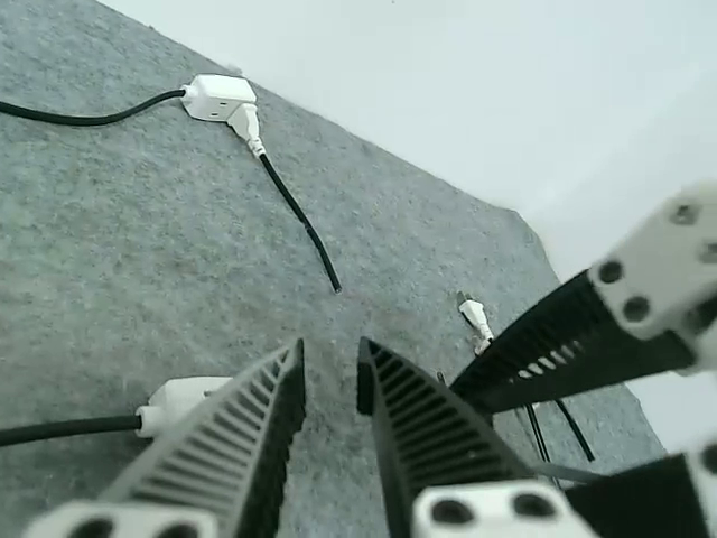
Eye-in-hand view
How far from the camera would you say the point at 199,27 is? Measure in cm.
~41.6 cm
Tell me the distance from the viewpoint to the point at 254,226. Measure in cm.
~32.4 cm
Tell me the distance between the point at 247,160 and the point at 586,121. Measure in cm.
~45.8 cm
